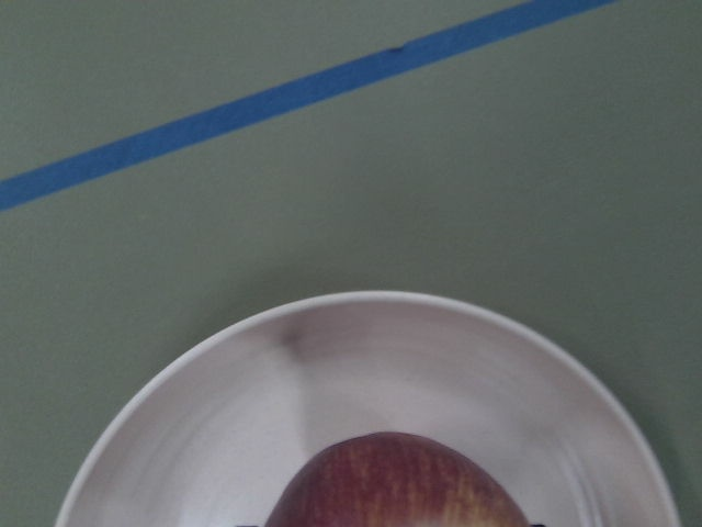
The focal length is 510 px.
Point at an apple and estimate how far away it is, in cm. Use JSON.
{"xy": [384, 478], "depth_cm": 14.7}
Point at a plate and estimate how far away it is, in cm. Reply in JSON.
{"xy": [203, 450], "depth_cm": 17.0}
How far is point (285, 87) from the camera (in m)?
0.182
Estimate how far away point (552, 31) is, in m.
0.185
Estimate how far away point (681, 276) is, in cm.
18.5
